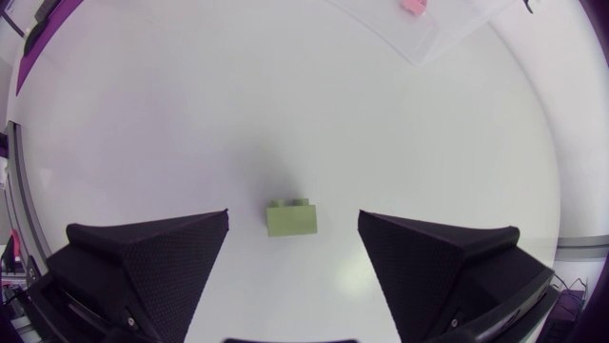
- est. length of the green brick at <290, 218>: 3.0 centimeters
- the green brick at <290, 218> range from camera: 12.9 centimeters
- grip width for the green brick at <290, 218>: 1.9 centimeters
